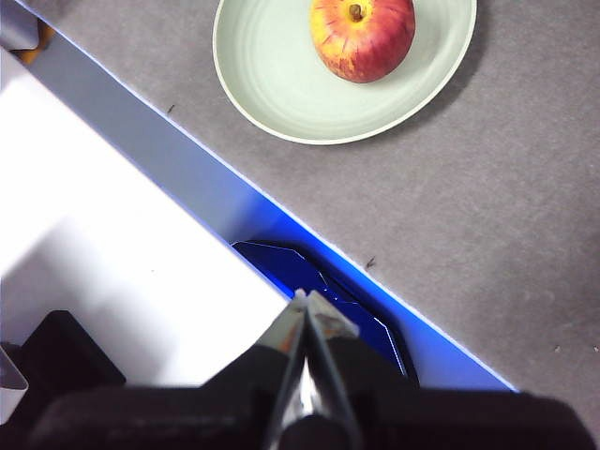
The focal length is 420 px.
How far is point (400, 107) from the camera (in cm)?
31.4
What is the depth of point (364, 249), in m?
0.311
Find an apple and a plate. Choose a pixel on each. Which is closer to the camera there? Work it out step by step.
Apple: at (361, 37), depth: about 27.1 cm
Plate: at (272, 72), depth: about 35.6 cm
Compare the depths: 27.1 < 35.6
Closer to the camera: apple
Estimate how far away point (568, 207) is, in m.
0.281
